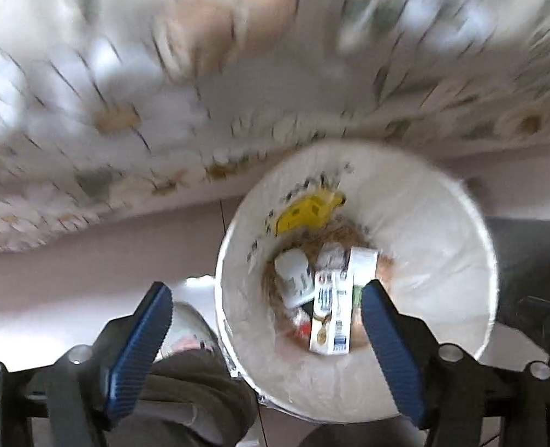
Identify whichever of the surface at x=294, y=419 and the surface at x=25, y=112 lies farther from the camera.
The surface at x=294, y=419, by depth.
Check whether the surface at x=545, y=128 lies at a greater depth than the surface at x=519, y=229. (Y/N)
N.
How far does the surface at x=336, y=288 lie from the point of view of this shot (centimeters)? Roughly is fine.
48 cm or so.
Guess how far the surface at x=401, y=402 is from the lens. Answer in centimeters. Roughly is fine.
It's 7 cm away.
